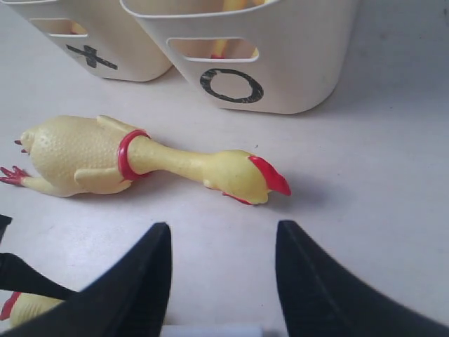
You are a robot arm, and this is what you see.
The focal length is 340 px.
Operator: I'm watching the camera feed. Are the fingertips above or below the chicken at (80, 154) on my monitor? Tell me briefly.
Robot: In the image, the fingertips are below the chicken at (80, 154).
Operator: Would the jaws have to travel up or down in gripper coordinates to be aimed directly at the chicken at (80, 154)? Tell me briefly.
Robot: Move the gripper down.
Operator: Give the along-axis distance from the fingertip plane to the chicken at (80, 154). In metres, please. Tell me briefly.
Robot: The chicken at (80, 154): 0.221 m.
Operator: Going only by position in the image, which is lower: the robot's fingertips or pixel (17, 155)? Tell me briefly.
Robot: In the image, the robot's fingertips appear lower than pixel (17, 155).
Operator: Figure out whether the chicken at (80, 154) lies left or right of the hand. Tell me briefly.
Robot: Left, judging by the image.
